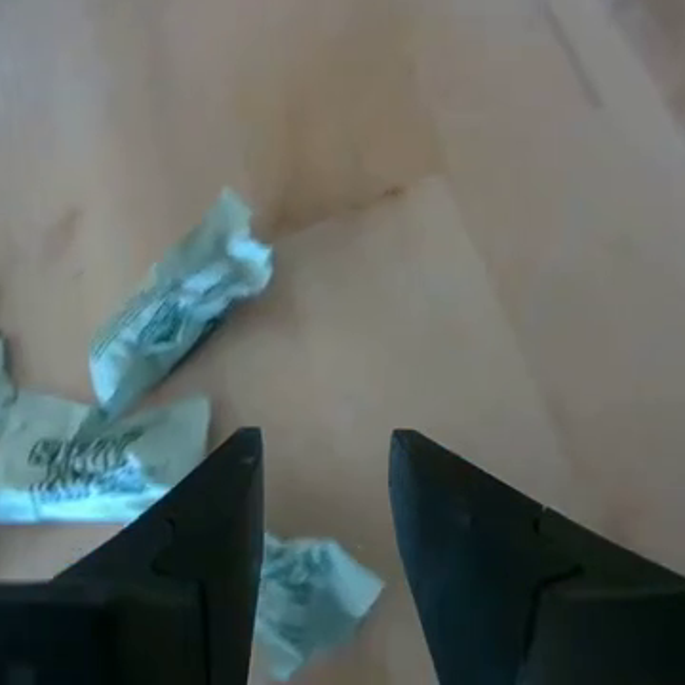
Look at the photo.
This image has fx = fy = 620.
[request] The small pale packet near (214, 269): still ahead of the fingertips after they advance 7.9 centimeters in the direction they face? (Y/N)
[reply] N
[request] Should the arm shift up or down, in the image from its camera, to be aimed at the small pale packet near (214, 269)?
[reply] up
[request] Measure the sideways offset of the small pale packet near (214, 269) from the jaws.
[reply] left: 2 centimeters
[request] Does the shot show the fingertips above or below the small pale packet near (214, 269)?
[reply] below
